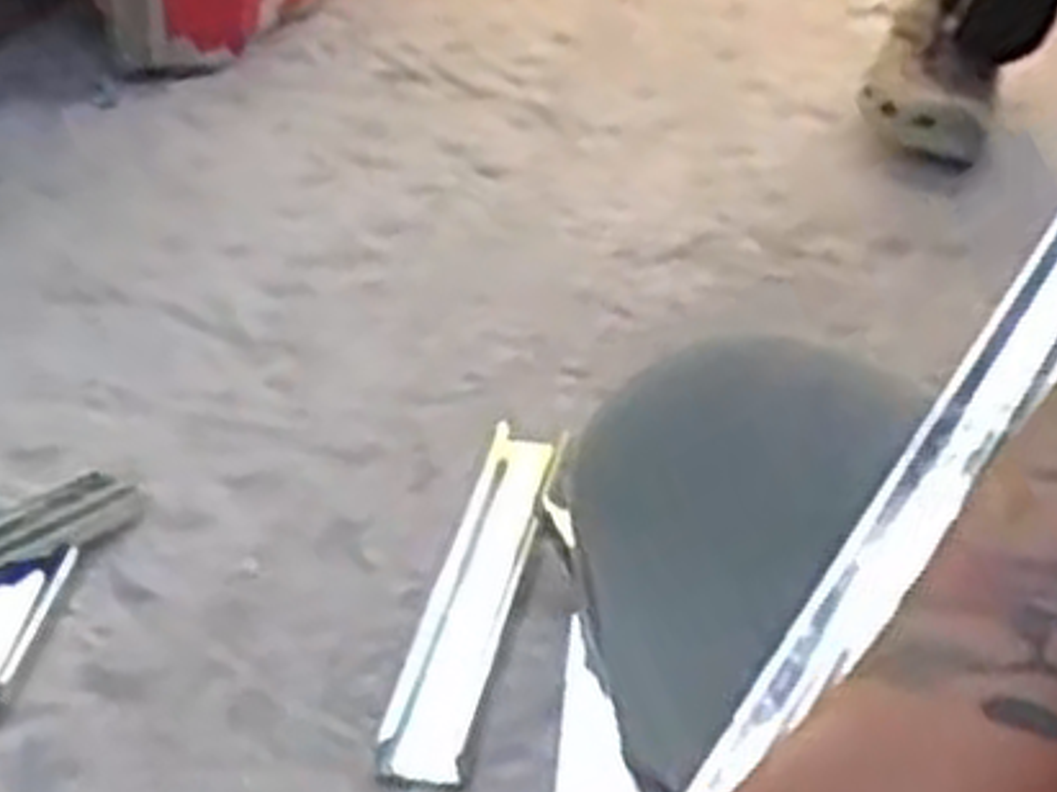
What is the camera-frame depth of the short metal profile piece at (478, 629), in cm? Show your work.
Edges: (518, 437), (411, 789)
Real size across the view: about 22.7 cm
Size in pixels = sqrt((518 - 411)^2 + (789 - 437)^2) = 368 px
Focal length: about 1900 px
Distance from the camera = focal length * real size / size in pixels = 1900 * 22.7 / 368 = 117.2 cm
